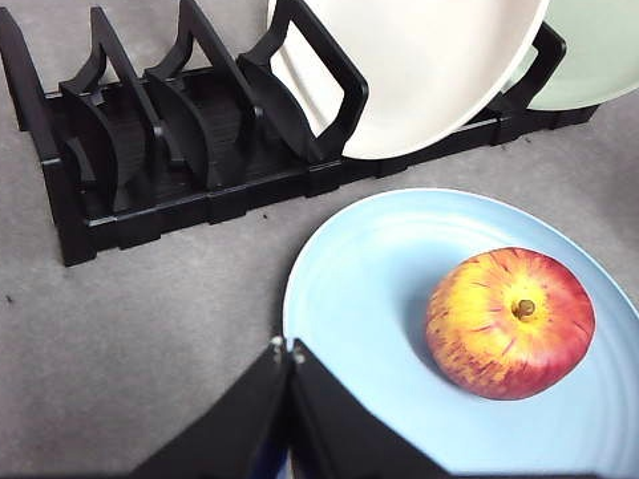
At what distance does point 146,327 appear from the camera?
305 millimetres

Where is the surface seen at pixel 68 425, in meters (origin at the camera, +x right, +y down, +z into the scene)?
(-0.113, 0.084, 0.268)

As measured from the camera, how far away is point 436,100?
350mm

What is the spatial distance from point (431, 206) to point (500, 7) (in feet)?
0.383

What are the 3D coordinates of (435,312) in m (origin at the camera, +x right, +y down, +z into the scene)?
(0.057, 0.036, 0.302)

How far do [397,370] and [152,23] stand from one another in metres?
0.323

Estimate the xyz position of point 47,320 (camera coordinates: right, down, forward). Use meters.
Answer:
(-0.136, 0.041, 0.296)

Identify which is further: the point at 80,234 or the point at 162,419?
the point at 80,234

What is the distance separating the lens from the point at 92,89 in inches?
14.26

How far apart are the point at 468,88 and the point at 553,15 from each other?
0.562 ft

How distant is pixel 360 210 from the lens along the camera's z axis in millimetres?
352

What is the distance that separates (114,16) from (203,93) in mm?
117

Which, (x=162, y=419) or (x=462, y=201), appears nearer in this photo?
(x=162, y=419)

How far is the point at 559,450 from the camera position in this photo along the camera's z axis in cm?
30.9

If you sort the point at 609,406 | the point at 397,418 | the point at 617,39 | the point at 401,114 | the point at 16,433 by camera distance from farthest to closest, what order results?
the point at 617,39, the point at 401,114, the point at 609,406, the point at 397,418, the point at 16,433

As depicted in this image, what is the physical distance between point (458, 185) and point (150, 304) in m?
0.223

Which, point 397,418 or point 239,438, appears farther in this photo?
point 397,418

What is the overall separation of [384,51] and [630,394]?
0.792 feet

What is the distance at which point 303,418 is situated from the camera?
9.8 cm

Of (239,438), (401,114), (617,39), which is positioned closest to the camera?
(239,438)

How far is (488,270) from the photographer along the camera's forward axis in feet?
0.961

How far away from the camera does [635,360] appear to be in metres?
0.334

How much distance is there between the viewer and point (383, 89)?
1.254ft
